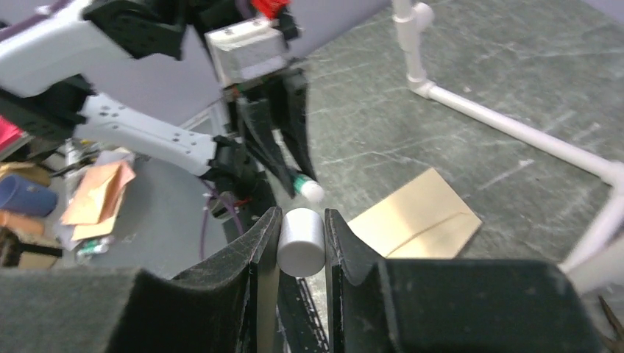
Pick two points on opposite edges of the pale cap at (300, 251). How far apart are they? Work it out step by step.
True size ≈ 2.9 cm
Opposite edges: (300, 208), (300, 277)
Size in the image = 277 - 208 = 69 px
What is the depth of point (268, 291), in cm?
10.7
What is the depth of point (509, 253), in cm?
47.3
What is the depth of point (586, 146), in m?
0.496
